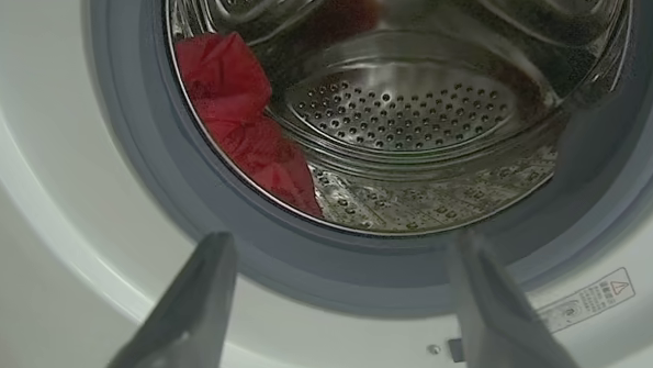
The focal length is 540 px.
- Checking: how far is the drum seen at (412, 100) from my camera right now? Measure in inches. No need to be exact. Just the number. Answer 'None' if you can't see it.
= 29
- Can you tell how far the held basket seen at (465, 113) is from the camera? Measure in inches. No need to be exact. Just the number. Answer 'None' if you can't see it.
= None
